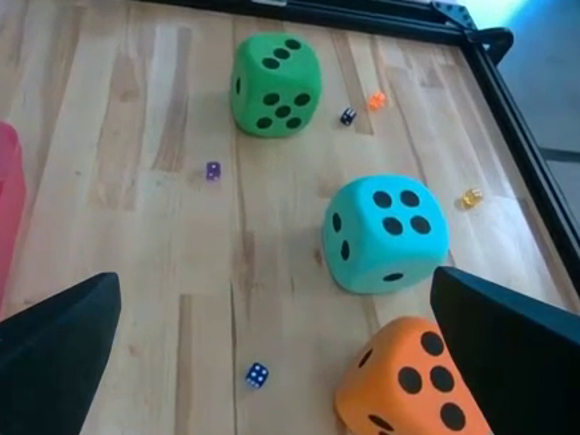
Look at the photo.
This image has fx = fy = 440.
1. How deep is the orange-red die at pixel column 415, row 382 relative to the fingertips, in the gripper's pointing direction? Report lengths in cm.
approximately 12.7 cm
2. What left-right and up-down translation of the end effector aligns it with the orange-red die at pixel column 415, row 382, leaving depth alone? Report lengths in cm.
right 9.8 cm, down 13.8 cm
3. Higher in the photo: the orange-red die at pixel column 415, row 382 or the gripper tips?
the gripper tips
